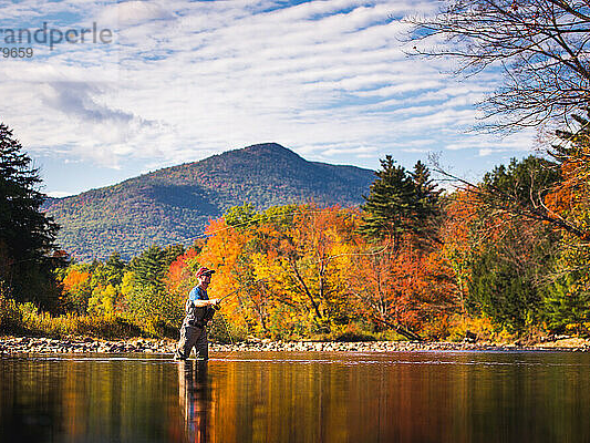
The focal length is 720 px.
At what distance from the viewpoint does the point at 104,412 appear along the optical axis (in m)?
6.24

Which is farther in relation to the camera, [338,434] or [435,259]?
[435,259]

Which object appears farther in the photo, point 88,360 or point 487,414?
point 88,360

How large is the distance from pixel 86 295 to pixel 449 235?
21969 millimetres

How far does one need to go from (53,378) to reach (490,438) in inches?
252

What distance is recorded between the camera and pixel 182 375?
1027cm

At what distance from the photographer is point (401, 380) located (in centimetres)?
1049

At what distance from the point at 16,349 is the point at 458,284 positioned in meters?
32.1

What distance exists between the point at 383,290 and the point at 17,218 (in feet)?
80.7

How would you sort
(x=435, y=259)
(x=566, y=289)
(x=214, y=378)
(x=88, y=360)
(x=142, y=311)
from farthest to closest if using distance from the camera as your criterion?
(x=435, y=259), (x=566, y=289), (x=142, y=311), (x=88, y=360), (x=214, y=378)

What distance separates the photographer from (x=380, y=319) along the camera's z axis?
3961cm

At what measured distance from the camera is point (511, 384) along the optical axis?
9.91 metres

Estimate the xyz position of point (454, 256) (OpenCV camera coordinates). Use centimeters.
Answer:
(942, 206, 4250)

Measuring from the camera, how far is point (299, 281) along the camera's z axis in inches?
1530

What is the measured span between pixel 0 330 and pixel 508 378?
13776mm

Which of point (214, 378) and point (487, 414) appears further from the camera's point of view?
point (214, 378)

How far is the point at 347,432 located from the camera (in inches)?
208

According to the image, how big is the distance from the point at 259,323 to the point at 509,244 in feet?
50.9

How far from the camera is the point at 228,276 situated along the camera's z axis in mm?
47372

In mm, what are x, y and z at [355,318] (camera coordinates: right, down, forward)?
(3316, 5277, 39090)

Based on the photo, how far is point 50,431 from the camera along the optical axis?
16.8 feet

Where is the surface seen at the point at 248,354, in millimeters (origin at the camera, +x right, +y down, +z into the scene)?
(-1195, 3430, 18405)

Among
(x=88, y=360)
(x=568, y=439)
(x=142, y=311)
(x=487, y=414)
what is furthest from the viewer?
(x=142, y=311)
